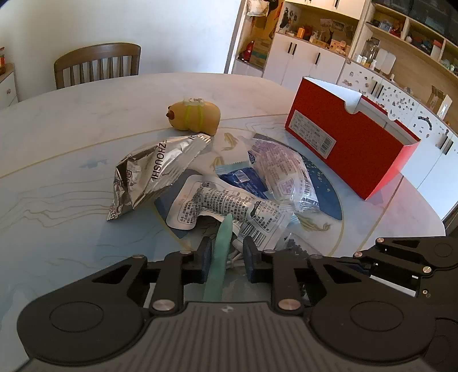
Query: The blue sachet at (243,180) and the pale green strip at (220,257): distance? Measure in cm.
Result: 11.2
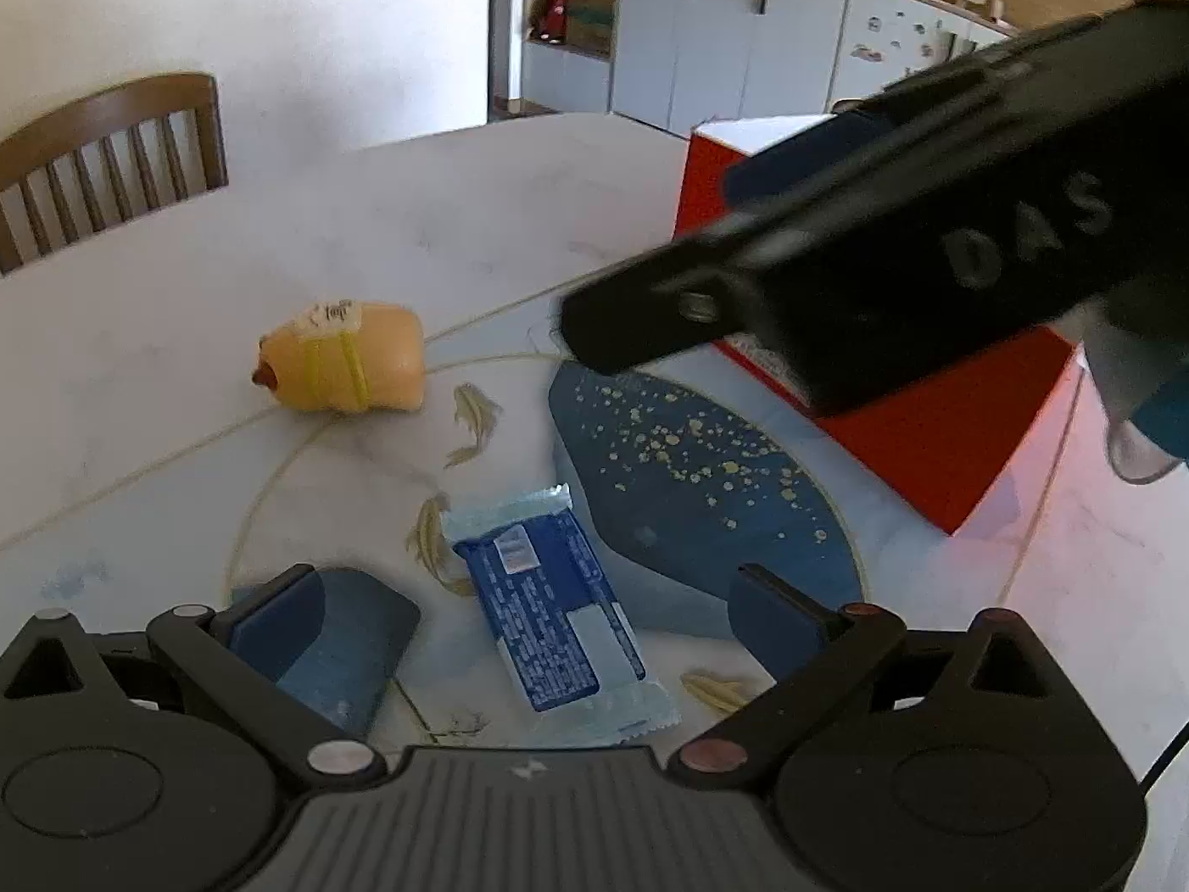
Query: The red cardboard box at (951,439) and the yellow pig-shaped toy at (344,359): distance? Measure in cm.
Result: 25.8
